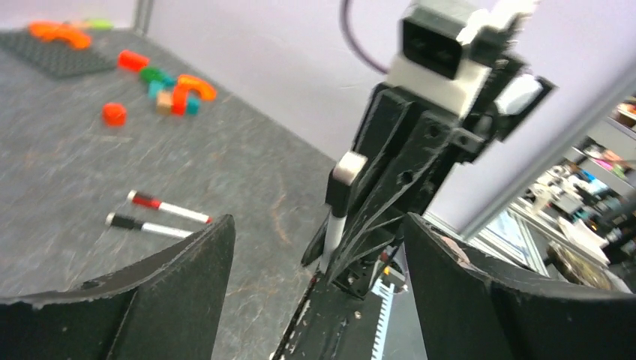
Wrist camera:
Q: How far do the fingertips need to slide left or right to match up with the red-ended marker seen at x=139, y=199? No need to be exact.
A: Left: 24 centimeters.
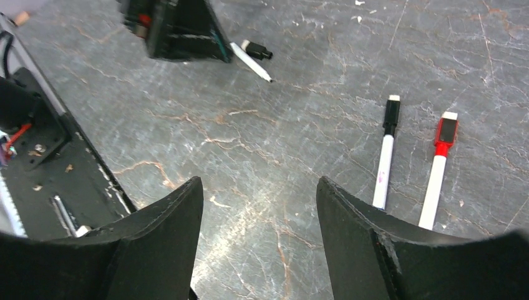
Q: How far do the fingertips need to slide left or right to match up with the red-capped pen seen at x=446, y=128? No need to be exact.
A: Right: 16 centimeters.
